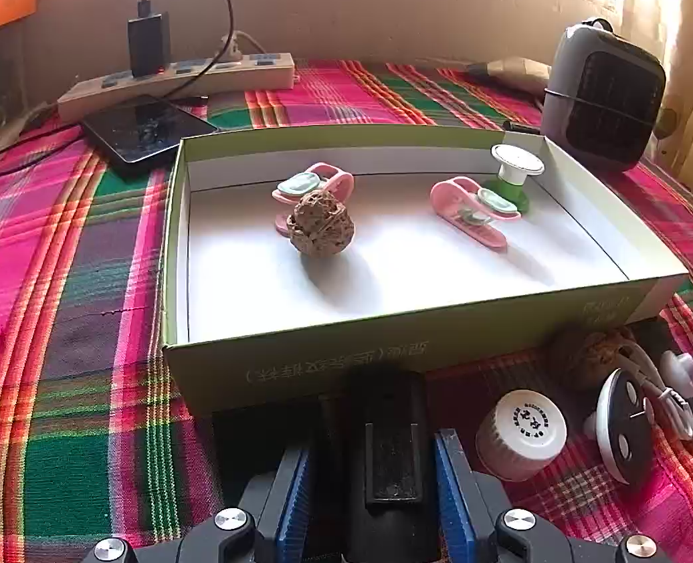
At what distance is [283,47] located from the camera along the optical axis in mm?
504

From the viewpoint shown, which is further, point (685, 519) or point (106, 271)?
point (106, 271)

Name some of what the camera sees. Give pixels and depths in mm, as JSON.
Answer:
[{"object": "power strip", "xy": [178, 81], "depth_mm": 357}, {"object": "white jar", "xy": [520, 434], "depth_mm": 113}, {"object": "walnut", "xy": [320, 222], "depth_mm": 171}, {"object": "green-and-white suction knob", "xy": [514, 177], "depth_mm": 231}, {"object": "black bike light", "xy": [388, 472], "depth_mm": 102}, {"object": "grey heater", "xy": [604, 93], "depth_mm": 284}]

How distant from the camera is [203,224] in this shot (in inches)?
7.96

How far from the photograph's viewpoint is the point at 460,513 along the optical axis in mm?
75

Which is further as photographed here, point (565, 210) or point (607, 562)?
point (565, 210)

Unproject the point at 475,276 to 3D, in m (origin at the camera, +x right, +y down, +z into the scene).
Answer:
(0.062, -0.003, 0.192)

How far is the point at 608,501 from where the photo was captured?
0.11 metres

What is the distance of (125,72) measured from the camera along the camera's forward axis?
1.243 feet

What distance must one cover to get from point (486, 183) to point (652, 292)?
13.2 cm

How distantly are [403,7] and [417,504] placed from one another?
61.4 centimetres

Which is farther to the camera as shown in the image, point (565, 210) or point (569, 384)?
point (565, 210)

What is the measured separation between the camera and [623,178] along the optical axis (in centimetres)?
34.2

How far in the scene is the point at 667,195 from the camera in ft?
1.12

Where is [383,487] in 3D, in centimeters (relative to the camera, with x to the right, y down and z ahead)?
(0.9, 5.4, 9.9)

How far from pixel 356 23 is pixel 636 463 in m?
0.59

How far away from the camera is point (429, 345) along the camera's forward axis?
0.14 metres

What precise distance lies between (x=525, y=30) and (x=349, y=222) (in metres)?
0.61
